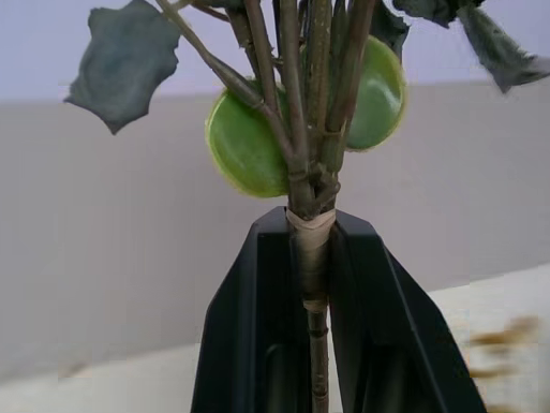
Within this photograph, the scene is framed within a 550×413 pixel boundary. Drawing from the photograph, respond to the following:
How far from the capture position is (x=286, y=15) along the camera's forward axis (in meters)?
0.07

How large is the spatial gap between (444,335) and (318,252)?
30 millimetres

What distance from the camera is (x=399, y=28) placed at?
0.319 feet

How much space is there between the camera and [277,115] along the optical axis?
0.260ft

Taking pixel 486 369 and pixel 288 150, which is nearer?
pixel 288 150

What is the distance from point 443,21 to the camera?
0.10m

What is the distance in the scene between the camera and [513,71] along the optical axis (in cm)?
9.6

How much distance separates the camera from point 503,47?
0.310 feet

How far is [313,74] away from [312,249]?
0.04 m

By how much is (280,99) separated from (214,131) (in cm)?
1.4

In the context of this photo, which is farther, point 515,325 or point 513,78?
point 515,325

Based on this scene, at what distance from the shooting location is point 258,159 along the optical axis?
0.08 metres

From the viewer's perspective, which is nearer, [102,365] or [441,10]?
[441,10]

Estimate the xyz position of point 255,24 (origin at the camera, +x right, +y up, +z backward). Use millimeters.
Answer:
(-3, 32, -73)

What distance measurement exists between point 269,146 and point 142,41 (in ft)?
0.10

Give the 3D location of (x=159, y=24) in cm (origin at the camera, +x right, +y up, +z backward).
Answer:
(-2.2, 3.5, -7.9)

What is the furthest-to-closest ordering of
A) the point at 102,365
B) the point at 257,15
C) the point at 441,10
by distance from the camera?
the point at 102,365 → the point at 441,10 → the point at 257,15

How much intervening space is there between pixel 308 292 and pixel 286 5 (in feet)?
0.18

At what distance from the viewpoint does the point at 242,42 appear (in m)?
0.08

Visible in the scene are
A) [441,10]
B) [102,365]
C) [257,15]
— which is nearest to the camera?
[257,15]

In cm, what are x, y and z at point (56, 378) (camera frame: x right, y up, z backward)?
(-15.6, -12.3, -30.0)

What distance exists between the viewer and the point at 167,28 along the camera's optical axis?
0.08 metres
